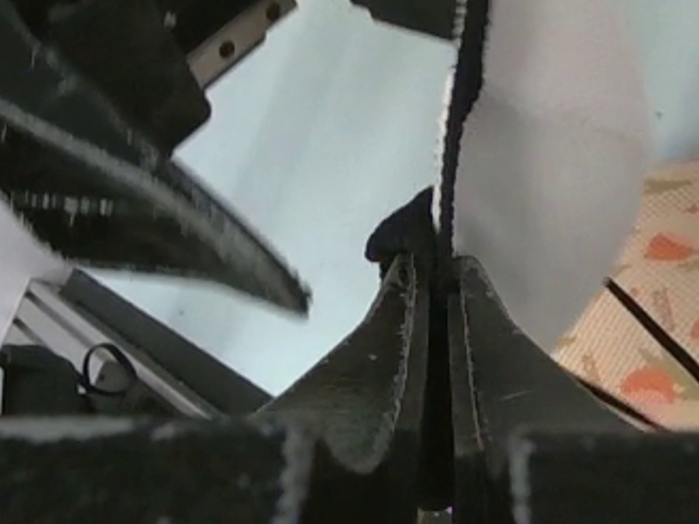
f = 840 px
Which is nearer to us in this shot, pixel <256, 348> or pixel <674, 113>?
pixel <674, 113>

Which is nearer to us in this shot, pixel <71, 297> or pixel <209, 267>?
pixel <209, 267>

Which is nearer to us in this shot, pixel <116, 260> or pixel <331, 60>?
pixel <116, 260>

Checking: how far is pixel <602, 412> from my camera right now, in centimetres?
7.9 cm

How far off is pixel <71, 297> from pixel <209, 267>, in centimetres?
71.4 cm

